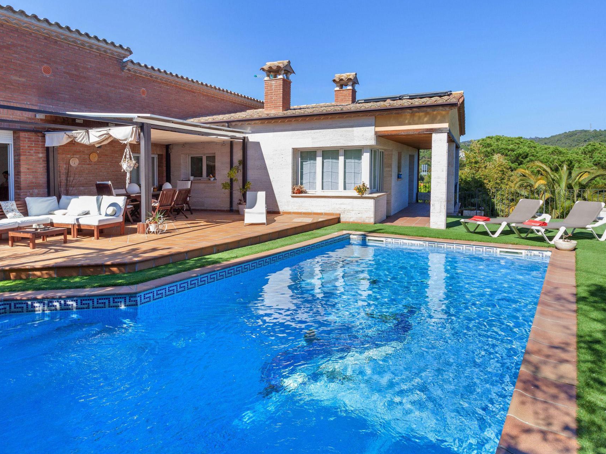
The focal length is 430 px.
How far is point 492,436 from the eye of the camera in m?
3.66

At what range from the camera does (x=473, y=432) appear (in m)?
3.74

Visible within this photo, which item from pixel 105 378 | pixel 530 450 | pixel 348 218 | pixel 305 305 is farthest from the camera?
pixel 348 218

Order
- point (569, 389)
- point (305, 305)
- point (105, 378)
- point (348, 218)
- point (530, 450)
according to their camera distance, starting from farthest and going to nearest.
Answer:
point (348, 218)
point (305, 305)
point (105, 378)
point (569, 389)
point (530, 450)

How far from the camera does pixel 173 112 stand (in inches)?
778

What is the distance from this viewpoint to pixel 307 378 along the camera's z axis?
4.76 m

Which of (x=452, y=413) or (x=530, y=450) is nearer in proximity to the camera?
(x=530, y=450)

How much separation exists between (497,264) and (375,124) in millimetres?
7256

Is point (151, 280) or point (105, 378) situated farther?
point (151, 280)

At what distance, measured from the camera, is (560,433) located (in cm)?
303

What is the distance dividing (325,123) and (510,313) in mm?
11119

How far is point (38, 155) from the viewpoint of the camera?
44.2ft

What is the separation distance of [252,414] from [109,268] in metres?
5.31

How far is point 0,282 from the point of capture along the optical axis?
7.49 m

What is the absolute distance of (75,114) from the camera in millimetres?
12167

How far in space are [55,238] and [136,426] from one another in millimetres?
9057

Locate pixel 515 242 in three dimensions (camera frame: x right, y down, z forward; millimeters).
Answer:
(5937, 422, 12050)

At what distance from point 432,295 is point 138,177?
13796 millimetres

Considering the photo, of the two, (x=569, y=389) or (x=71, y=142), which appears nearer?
(x=569, y=389)

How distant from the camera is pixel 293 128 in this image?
16.8 metres

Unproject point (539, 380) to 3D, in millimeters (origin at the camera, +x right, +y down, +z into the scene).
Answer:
(2142, 1392, 3905)

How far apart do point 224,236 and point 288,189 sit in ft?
20.1

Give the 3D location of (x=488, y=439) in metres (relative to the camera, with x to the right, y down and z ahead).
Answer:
(1.57, 1.79, 3.64)
